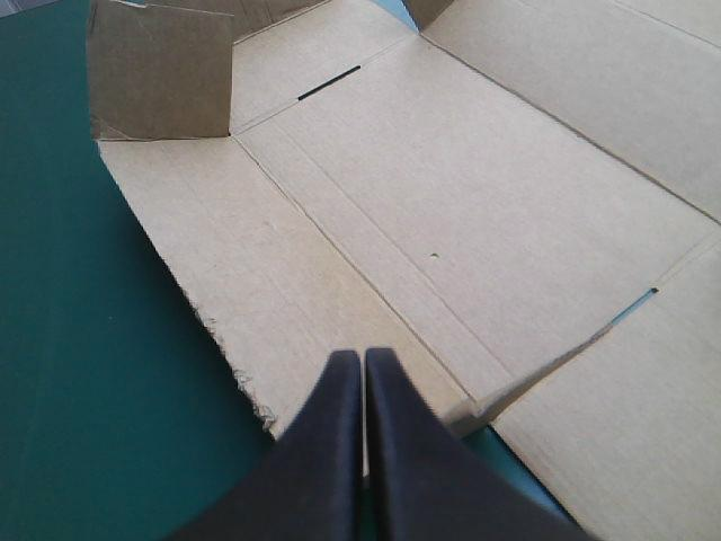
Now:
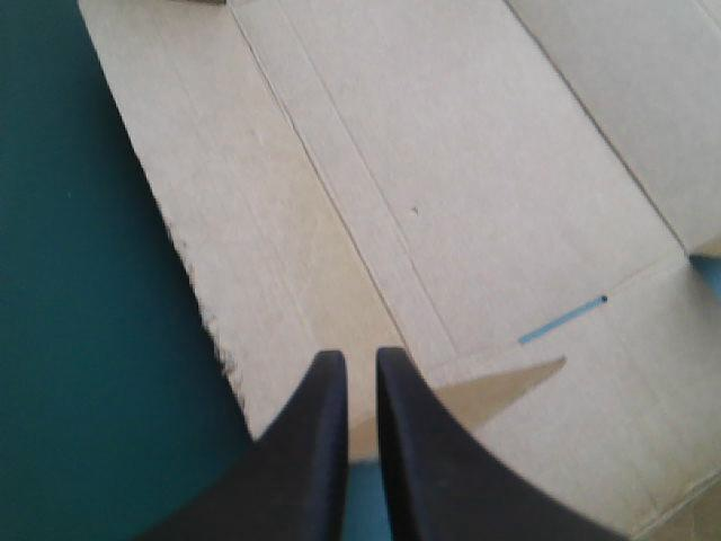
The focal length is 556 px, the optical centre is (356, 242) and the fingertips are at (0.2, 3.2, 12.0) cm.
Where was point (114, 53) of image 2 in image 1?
[134, 185]
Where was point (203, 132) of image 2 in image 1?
[220, 230]
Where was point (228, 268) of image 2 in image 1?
[257, 334]
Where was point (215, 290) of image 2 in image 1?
[247, 354]
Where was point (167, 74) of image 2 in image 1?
[183, 193]
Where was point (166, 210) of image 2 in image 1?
[192, 295]
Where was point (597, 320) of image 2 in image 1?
[654, 312]
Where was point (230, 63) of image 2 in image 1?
[239, 176]
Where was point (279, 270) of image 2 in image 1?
[308, 329]
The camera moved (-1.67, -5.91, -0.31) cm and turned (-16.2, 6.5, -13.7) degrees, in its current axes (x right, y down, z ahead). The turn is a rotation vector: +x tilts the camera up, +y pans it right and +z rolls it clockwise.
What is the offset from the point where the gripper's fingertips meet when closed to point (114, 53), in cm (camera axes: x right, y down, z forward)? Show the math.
Same point in image 1: (134, 185)
Lens distortion: small
Corrected for the turn = (134, 185) rotated by (16.2, -6.5, 13.7) degrees = (77, -59)
Shift in y = -59 - 53 = -112 px
Pixels from centre = -59 - 242 = -301 px
Depth = (focal length * move down - pixels from centre * move ahead) / shift = (556 * (-5.91) - (-301) * (-0.31)) / (-112) = (-3285.96 - 93.31) / (-112) = -3379.27 / (-112) = 30.2 cm
Right of the camera: about -13.0 cm
Down from the camera: about -10.2 cm
From the fingertips = (right, down, depth) - fingertips = (-13.0, -10.2, 30.2) - (0.2, 3.2, 12.0) = (-13.2, -13.4, 18.2) cm
Between the fingers? no
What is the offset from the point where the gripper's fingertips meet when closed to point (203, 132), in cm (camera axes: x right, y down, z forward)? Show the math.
Same point in image 1: (220, 230)
Lens distortion: small
Corrected for the turn = (220, 230) rotated by (16.2, -6.5, 13.7) degrees = (168, 21)
Shift in y = 21 - 132 = -111 px
Pixels from centre = 21 - 242 = -221 px
Depth = (focal length * move down - pixels from centre * move ahead) / shift = (556 * (-5.91) - (-221) * (-0.31)) / (-111) = (-3285.96 - 68.51) / (-111) = -3354.47 / (-111) = 30.2 cm
Right of the camera = (x - centre x) * depth / focal length = (203 - 356) * 30.2 / 556 = -8.3 cm
Down from the camera = (y - centre y) * depth / focal length = (132 - 242) * 30.2 / 556 = -6.0 cm
From the fingertips = (right, down, depth) - fingertips = (-8.3, -6.0, 30.2) - (0.2, 3.2, 12.0) = (-8.5, -9.2, 18.2) cm
Between the fingers? no
